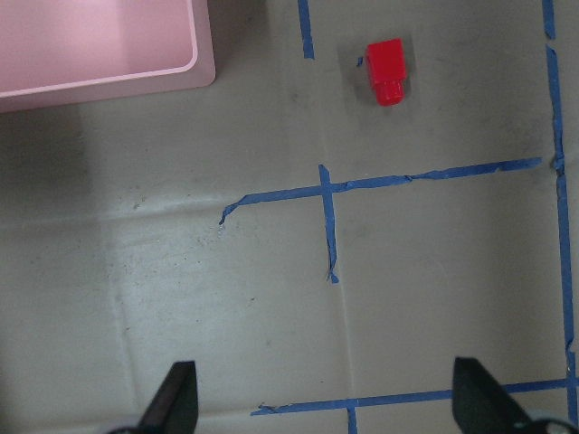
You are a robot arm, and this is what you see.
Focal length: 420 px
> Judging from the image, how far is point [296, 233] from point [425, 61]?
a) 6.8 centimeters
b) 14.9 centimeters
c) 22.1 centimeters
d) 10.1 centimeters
c) 22.1 centimeters
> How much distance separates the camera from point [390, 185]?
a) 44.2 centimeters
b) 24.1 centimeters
a) 44.2 centimeters
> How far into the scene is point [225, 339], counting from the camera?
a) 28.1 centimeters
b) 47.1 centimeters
b) 47.1 centimeters
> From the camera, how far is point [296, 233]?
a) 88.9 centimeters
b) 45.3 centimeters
b) 45.3 centimeters
